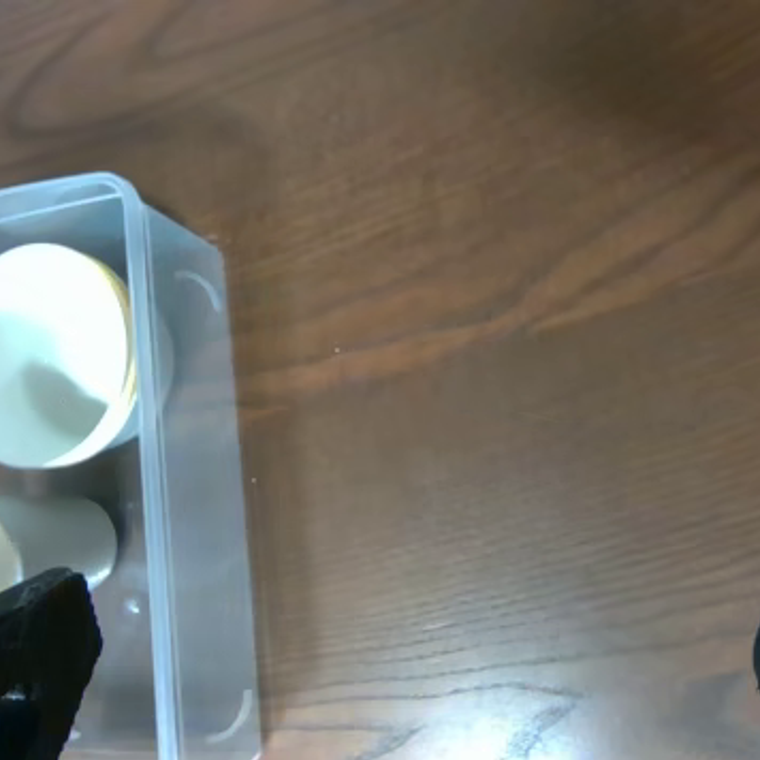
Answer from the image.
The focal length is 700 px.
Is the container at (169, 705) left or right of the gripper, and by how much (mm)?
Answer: 107 millimeters to the left
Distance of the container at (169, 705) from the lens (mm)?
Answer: 295 millimeters
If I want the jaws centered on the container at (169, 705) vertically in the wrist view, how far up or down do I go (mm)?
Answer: 178 millimeters down
